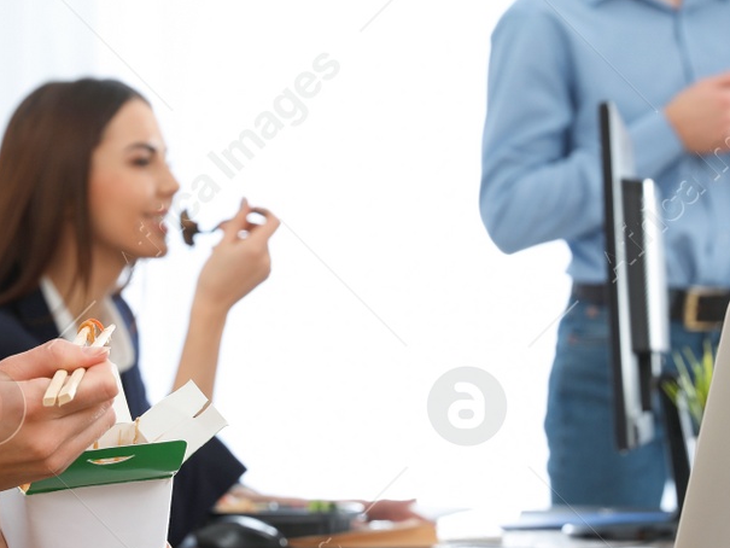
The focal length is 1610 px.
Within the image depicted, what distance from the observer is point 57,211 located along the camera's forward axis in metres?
2.26

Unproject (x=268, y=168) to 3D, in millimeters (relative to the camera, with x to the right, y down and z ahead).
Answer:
(-208, -228, 3468)

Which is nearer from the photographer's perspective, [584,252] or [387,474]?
[584,252]

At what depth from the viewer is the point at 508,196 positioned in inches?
114

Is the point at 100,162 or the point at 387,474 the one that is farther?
the point at 387,474

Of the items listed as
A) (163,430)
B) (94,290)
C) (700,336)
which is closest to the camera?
(163,430)

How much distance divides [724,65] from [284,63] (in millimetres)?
923

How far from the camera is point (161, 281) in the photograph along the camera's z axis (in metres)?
3.48

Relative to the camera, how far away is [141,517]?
3.49 feet

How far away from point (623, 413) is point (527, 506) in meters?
1.46

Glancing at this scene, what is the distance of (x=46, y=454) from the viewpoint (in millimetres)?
943

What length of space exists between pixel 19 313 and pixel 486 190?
104cm

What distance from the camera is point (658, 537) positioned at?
219 cm

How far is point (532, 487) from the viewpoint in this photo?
3.49 metres

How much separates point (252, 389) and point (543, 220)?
2.89 feet

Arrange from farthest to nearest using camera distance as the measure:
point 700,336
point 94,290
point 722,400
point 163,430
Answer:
point 700,336, point 94,290, point 163,430, point 722,400

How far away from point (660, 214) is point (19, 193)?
1261 mm

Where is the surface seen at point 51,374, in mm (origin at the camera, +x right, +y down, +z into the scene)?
(-183, 59, 939)

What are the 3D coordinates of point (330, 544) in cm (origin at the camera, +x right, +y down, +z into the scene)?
(-5, 35, 210)

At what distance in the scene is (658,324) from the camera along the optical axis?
2345mm

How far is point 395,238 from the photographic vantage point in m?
3.46

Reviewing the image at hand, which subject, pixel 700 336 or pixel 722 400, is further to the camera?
pixel 700 336

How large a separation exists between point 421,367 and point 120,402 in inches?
93.3
